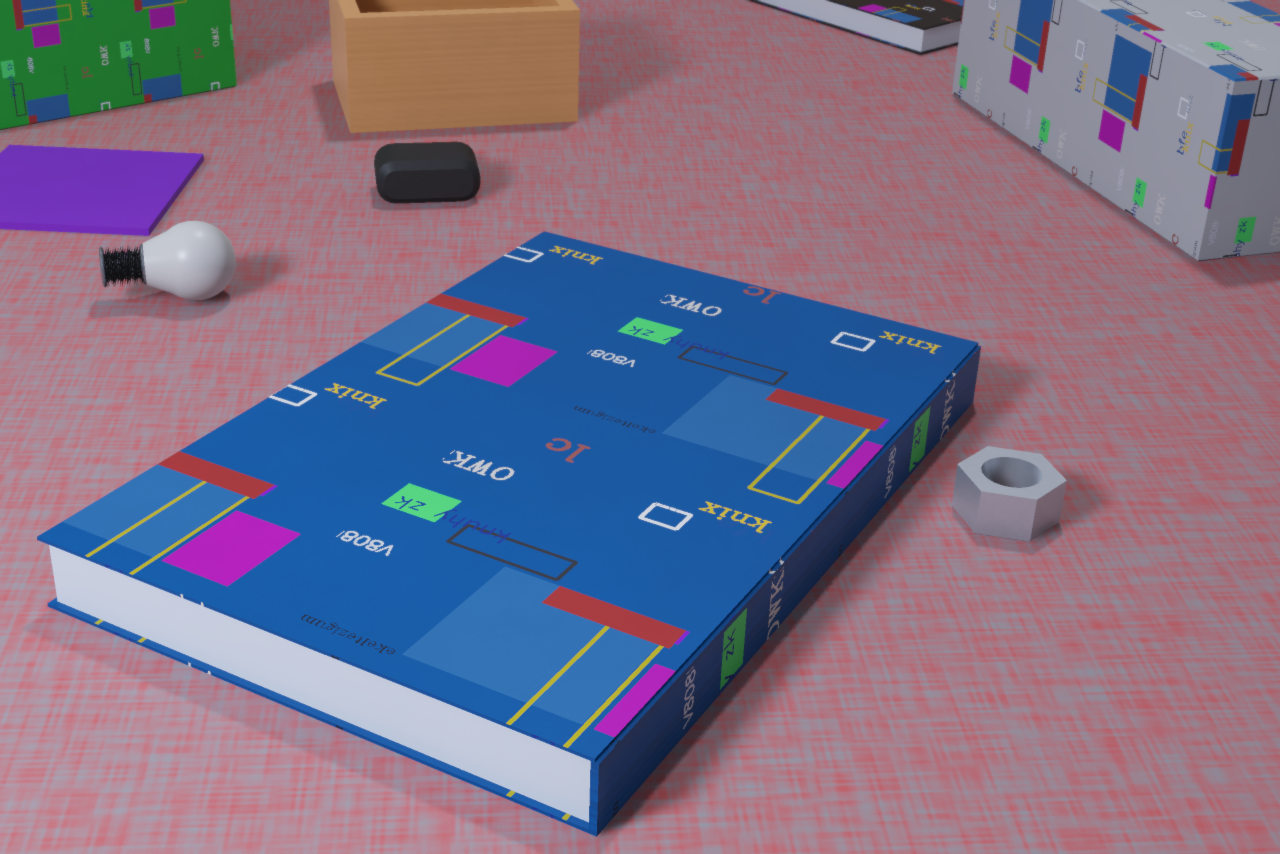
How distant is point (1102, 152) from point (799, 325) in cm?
22.2

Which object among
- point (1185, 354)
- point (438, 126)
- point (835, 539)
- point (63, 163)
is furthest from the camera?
point (438, 126)

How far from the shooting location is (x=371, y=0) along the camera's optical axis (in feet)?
2.554

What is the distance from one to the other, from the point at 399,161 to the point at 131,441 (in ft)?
0.647

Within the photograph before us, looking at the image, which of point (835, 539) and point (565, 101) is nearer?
point (835, 539)

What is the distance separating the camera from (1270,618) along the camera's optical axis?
0.446m

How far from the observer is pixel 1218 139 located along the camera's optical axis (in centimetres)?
62.6

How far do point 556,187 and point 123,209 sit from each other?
0.540 feet

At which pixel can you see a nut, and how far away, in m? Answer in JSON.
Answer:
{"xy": [1008, 493], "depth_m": 0.469}

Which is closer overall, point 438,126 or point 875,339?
point 875,339

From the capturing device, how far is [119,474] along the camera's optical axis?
19.20 inches

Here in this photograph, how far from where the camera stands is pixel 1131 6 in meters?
0.694

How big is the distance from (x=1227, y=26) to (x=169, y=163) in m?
0.415

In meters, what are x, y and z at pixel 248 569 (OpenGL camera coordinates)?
(-0.092, -0.034, -0.412)

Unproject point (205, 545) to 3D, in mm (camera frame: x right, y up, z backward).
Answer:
(-104, -28, -421)

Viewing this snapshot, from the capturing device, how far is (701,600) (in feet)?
1.338

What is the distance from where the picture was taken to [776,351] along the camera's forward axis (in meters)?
0.524

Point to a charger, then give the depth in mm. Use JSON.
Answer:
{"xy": [426, 172], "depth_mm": 663}

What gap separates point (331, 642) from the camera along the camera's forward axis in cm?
38.8
